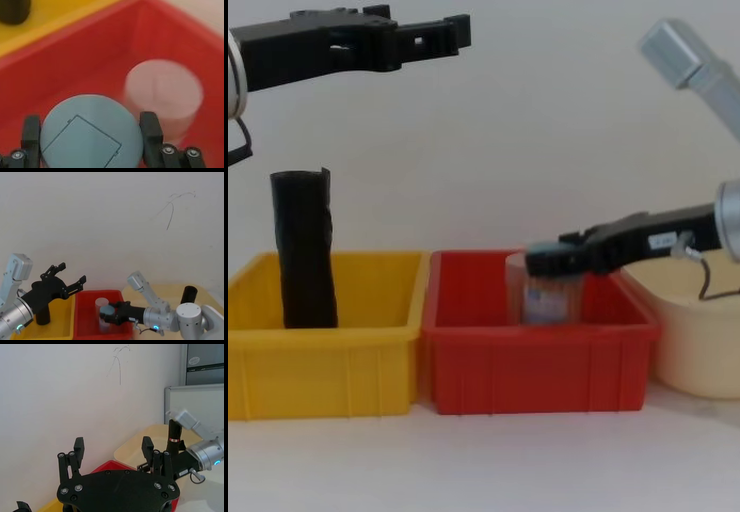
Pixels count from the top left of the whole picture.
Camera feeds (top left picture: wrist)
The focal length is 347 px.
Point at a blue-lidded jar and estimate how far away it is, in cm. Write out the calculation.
Pixel: (88, 147)
Opposite edges: (41, 148), (142, 143)
Span in the image = √((142 − 41)² + (148 − 143)²) = 101 px
True span ≈ 4.6 cm
Distance = focal length × true span ÷ span in the image = 347 × 4.6 ÷ 101 = 15.8 cm
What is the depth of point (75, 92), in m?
0.324
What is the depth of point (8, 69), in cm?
25.8
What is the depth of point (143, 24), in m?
0.337
